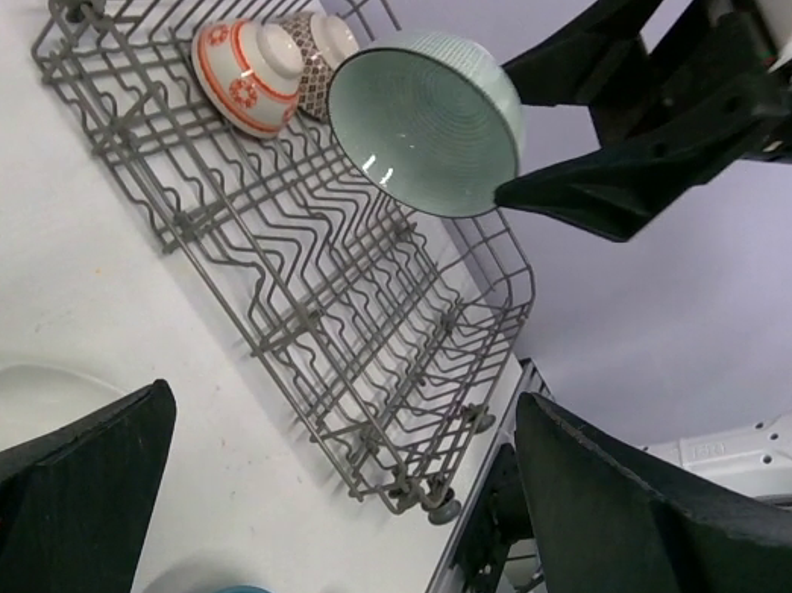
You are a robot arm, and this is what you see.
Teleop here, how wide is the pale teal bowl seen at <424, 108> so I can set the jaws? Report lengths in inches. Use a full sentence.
Edge to edge, the pale teal bowl seen at <424, 108> spans 3.7 inches.
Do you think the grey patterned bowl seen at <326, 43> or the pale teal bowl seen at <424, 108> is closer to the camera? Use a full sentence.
The grey patterned bowl seen at <326, 43> and the pale teal bowl seen at <424, 108> differ in depth, and the closer of them is the pale teal bowl.
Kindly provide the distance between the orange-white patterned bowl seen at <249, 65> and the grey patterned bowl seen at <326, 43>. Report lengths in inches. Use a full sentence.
As the crow flies, the orange-white patterned bowl seen at <249, 65> to the grey patterned bowl seen at <326, 43> is 5.0 inches.
